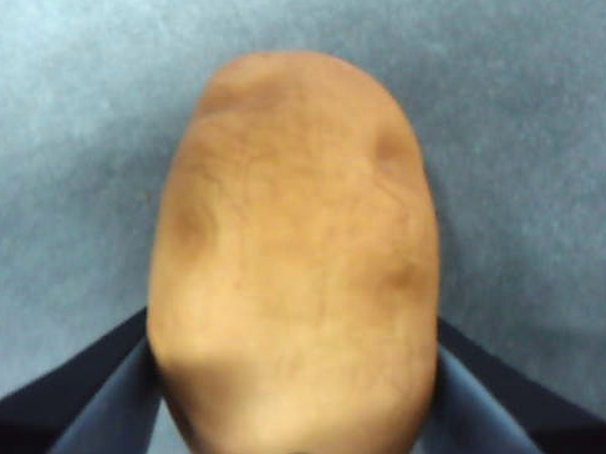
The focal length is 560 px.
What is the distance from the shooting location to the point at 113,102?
16.5 centimetres

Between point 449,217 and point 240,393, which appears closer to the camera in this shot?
point 240,393

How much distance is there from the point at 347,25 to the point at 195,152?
0.302ft

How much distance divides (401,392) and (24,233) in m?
0.120

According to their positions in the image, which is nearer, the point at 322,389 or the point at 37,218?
the point at 322,389

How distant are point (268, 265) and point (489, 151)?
3.79 inches

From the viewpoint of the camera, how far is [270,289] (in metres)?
0.085

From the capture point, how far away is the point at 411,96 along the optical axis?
6.39 inches

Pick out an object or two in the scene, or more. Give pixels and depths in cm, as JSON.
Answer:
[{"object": "lumpy matte potato", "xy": [295, 269], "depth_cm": 8.5}]

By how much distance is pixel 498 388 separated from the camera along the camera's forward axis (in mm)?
93

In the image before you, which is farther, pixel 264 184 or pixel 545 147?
pixel 545 147

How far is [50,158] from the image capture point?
0.162m

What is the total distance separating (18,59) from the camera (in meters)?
0.170

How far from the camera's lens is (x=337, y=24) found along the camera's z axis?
6.62 inches

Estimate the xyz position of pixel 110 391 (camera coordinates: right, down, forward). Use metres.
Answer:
(-0.031, 0.027, 0.092)

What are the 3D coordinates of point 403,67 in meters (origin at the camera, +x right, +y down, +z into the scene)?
(0.030, -0.047, 0.164)

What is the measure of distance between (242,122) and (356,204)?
24 millimetres

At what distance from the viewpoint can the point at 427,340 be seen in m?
0.095
